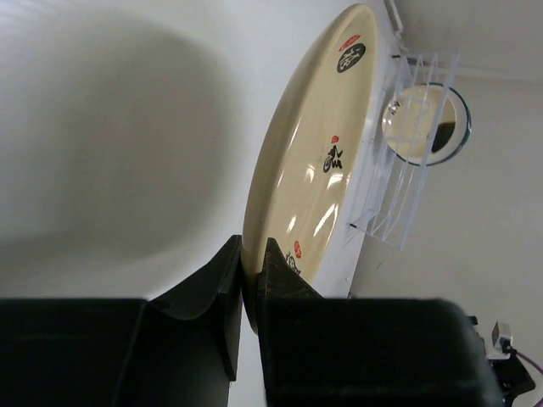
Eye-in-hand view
Q1. State how much farther from the camera the spot at pixel (422, 191) is than the spot at pixel (361, 309).
A1. Around 0.973 m

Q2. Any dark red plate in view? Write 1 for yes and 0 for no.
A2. 0

Q3. At which pixel can you see a small tan round plate, and how far away, in m?
A3. (314, 153), 0.186 m

Q4. In this image, which is closer: the spot at pixel (185, 18) or the spot at pixel (415, 187)?
A4. The spot at pixel (185, 18)

